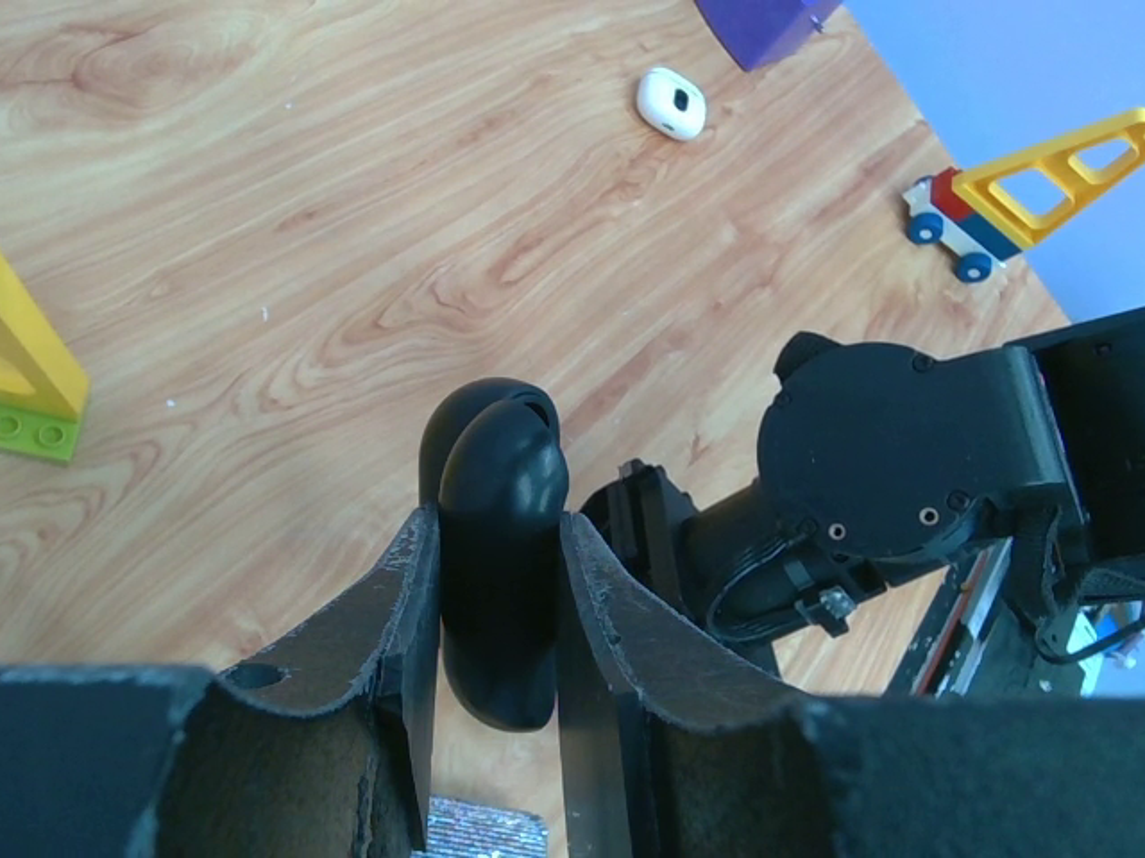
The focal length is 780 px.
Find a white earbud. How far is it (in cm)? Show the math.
Location: (671, 102)
Edge pixels: (639, 82), (703, 125)
Size in pixels = √((703 − 639)² + (125 − 82)²) = 77 px
True size ≈ 5.5 cm
Distance from the camera = focal length × true size ÷ size in pixels = 780 × 5.5 ÷ 77 = 55.7 cm
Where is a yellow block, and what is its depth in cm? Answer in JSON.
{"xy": [1083, 183], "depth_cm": 58.6}
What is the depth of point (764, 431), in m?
0.21
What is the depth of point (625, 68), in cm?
56.0
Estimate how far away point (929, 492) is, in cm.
18.6
